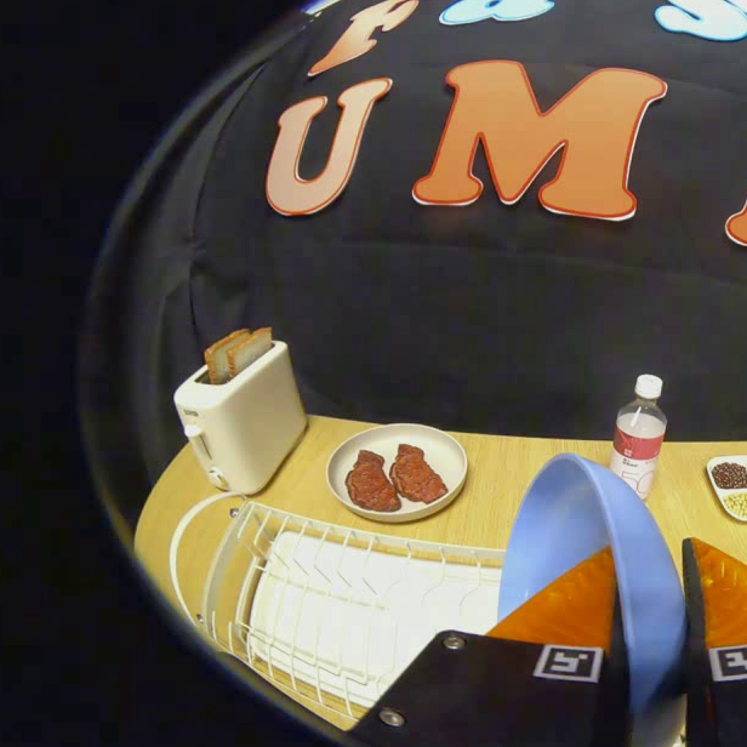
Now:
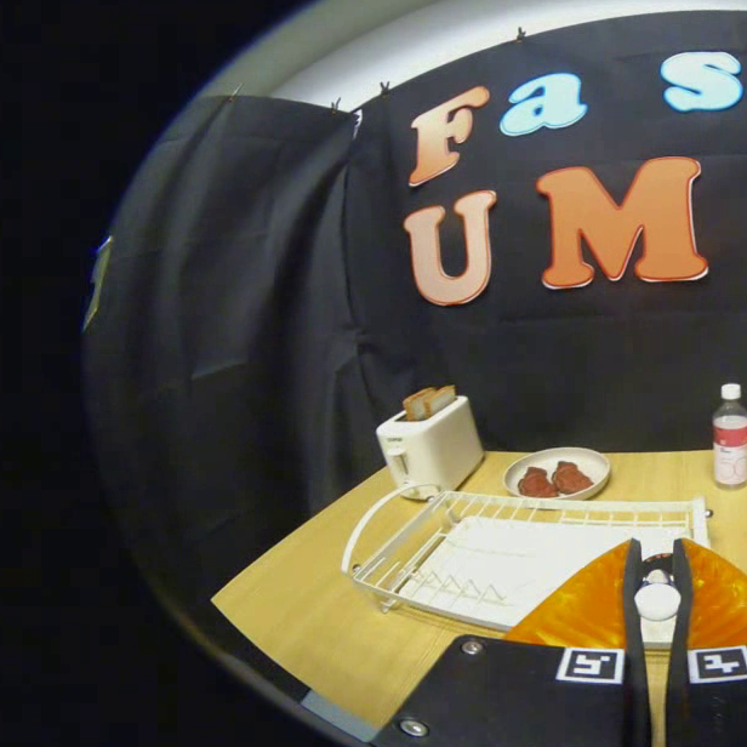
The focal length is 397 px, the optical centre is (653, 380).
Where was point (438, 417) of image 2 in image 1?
[243, 379]
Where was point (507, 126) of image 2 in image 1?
[448, 15]
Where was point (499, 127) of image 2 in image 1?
[438, 16]
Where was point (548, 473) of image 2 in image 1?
[386, 463]
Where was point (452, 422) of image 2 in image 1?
[262, 384]
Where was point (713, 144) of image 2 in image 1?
[692, 72]
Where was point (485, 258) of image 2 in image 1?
[350, 158]
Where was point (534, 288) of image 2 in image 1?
[399, 200]
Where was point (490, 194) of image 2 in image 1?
[386, 82]
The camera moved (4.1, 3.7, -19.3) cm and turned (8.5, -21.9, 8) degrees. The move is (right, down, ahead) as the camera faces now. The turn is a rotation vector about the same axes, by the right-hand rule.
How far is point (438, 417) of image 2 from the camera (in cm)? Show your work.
Same point in image 1: (243, 379)
Lens distortion: too large to triangulate
Estimated depth: about 60.7 cm
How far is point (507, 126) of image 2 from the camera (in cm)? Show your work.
Same point in image 1: (448, 15)
Lens distortion: too large to triangulate
Estimated depth: about 70.8 cm
